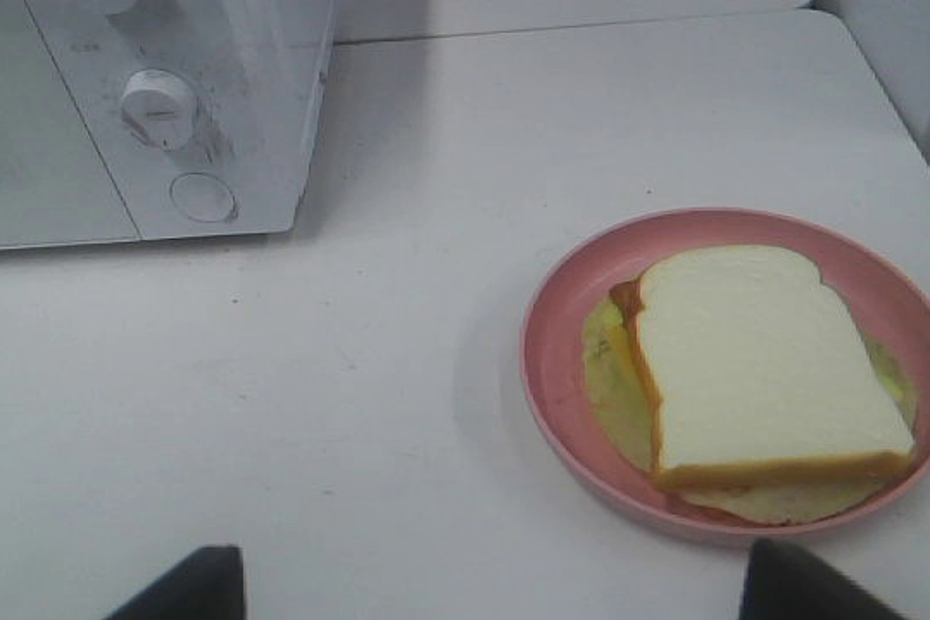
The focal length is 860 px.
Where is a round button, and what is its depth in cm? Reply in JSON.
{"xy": [202, 197], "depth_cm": 50.6}
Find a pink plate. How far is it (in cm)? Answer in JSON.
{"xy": [889, 306], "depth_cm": 45.0}
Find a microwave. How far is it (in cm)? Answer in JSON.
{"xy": [102, 120], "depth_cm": 46.3}
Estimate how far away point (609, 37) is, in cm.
68.4
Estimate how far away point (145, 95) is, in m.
0.436
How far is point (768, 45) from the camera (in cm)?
66.0
